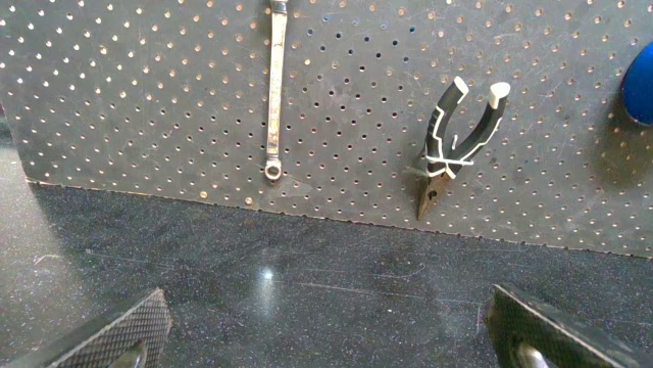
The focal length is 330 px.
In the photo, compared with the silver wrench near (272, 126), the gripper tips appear lower.
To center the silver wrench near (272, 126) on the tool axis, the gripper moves 6.3 cm to the left and 2.2 cm down.
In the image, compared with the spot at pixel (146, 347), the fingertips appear higher.
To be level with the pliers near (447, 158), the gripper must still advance 22.8 cm.
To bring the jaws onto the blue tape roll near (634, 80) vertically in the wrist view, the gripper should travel 2.7 cm up.
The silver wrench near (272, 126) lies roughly 26.0 cm from the fingertips.
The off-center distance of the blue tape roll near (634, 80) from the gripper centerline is 26.6 cm to the right.
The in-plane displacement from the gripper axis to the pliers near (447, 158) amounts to 10.7 cm to the right and 4.4 cm down.
